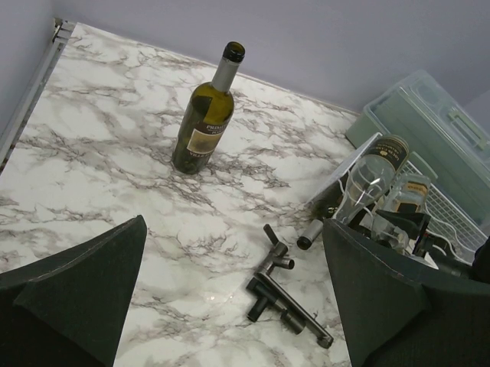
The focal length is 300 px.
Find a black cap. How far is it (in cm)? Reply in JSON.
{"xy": [233, 53], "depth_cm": 40.3}
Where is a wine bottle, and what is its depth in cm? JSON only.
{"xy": [208, 114], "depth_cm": 47.9}
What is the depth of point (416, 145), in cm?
76.2
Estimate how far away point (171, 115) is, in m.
0.68
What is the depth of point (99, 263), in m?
0.10
